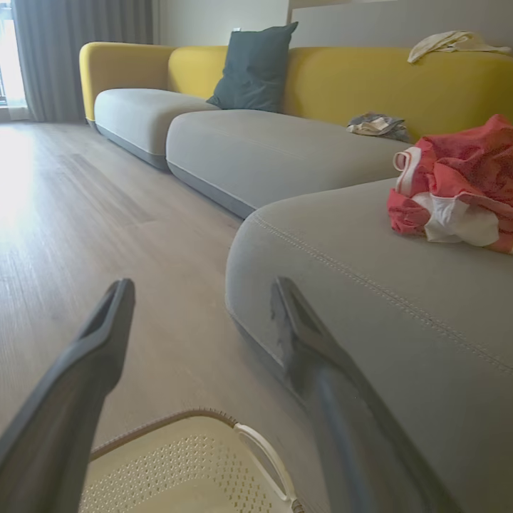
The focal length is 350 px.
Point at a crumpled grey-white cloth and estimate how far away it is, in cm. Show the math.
Pixel: (375, 125)
Endpoints: (349, 120), (407, 130)
Size in the image = sqrt((407 - 349)^2 + (130 - 120)^2) = 59 px
True size ≈ 20.1 cm
Distance from the camera = focal length * true size / size in the image = 350 * 20.1 / 59 = 119.2 cm
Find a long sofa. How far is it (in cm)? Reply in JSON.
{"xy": [386, 89], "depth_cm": 133.2}
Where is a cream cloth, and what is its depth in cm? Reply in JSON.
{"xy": [453, 41], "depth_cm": 123.6}
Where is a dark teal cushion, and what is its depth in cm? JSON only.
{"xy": [254, 68], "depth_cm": 175.3}
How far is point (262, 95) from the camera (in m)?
1.74
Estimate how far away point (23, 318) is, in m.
0.87
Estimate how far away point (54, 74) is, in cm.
310.9
